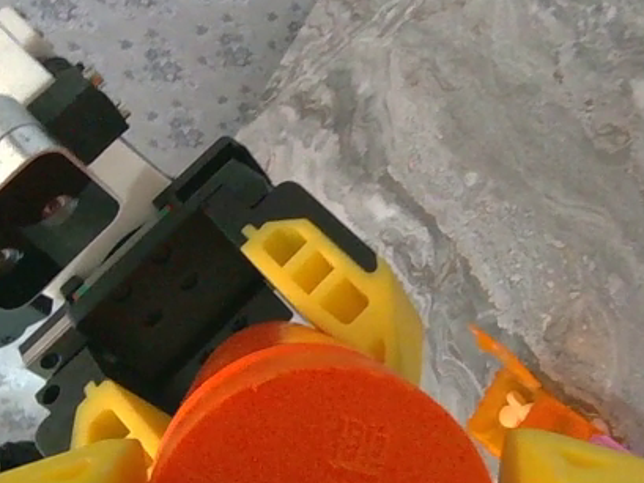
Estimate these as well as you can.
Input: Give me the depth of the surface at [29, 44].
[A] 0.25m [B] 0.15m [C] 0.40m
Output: B
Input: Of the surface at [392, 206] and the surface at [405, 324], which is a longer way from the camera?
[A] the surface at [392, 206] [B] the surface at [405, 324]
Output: A
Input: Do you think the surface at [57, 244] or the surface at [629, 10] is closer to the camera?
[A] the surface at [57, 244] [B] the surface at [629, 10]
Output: A
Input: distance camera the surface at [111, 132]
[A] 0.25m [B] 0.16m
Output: B
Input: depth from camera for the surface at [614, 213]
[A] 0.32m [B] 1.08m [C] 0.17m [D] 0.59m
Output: A
